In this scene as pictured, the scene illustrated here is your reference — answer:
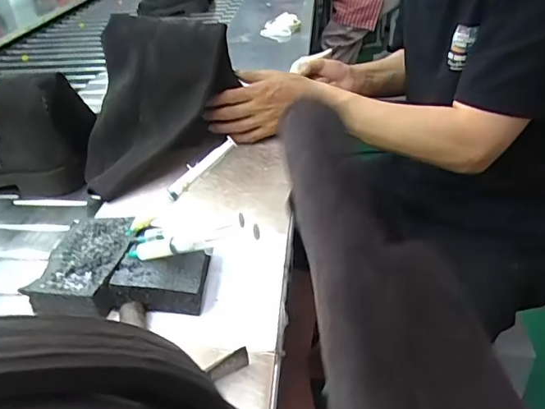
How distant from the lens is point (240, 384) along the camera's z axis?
40.9 cm

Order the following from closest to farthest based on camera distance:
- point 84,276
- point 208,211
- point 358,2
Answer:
point 84,276
point 208,211
point 358,2

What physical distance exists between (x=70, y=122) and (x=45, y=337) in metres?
0.721

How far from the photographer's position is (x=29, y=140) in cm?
74.5

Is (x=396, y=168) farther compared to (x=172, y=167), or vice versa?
(x=396, y=168)

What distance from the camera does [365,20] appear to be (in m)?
2.226

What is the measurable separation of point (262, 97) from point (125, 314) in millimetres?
399

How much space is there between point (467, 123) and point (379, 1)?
1.796 meters

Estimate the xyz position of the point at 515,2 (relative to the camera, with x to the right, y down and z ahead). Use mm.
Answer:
(296, -246, 605)

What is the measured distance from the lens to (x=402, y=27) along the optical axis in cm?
83.4

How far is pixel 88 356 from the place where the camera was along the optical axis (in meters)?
0.125

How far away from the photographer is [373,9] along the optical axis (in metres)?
2.264

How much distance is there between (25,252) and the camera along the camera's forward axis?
2.216ft

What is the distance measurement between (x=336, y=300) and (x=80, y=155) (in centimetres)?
71.0

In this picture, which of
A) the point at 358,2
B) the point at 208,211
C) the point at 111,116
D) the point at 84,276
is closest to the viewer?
the point at 84,276

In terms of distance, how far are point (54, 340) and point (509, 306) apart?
30.66 inches

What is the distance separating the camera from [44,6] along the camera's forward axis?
223.0cm

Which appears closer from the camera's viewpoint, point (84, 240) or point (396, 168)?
point (84, 240)

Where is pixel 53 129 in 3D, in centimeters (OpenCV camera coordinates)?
(-33.6, -11.5, 74.3)

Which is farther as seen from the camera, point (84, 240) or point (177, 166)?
point (177, 166)

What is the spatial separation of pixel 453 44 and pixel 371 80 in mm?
223

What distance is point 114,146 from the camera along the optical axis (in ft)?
2.460

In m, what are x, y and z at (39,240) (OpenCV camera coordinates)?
(-0.338, 0.052, 0.704)
